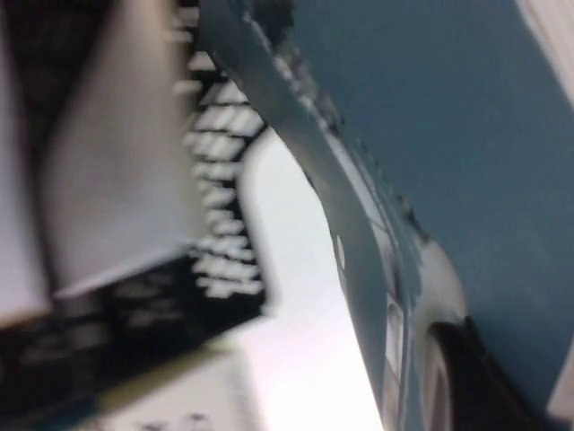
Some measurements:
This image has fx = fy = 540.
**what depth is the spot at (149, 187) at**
Roughly 21.2 centimetres from the viewpoint.

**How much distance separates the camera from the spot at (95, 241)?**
26.1 centimetres, roughly.

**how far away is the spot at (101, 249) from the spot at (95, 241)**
They're about 0.7 centimetres apart.

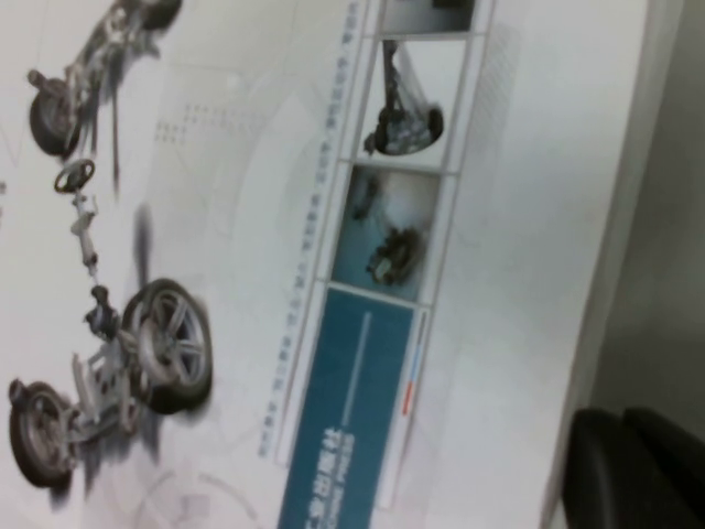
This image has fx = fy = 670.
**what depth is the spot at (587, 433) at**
Roughly 10.5 centimetres from the viewpoint.

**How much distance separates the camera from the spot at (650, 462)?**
9.4 centimetres, roughly.

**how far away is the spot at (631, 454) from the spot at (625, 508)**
They're about 1.5 centimetres apart.

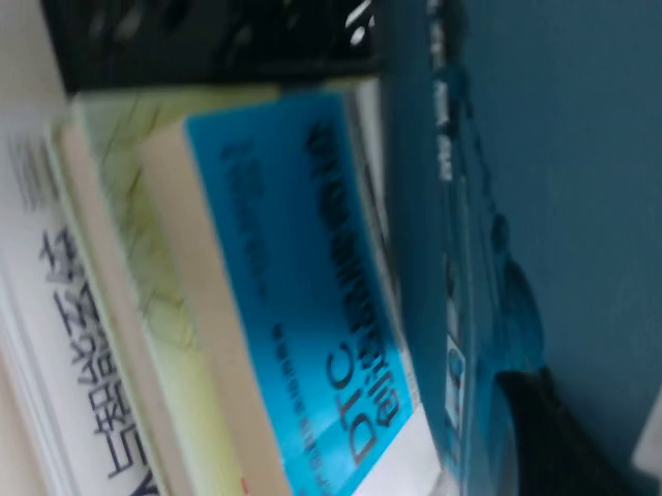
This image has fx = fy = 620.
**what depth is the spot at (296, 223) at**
Roughly 28.0 centimetres from the viewpoint.

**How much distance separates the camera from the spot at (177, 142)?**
23.4 centimetres, roughly.

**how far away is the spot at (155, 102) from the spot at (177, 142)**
They're about 2.6 centimetres apart.

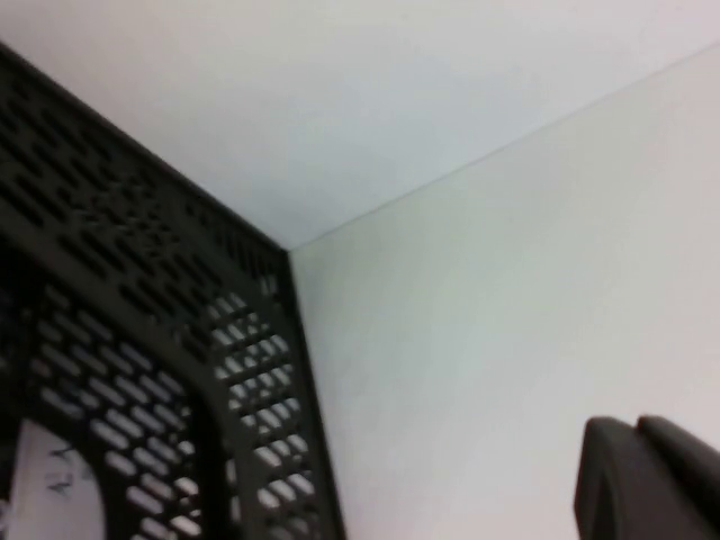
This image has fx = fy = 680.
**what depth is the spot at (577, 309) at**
Roughly 39.3 centimetres from the viewpoint.

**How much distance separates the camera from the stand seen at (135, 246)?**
32.3 centimetres, roughly.

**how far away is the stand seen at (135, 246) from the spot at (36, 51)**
They're about 9.8 centimetres apart.

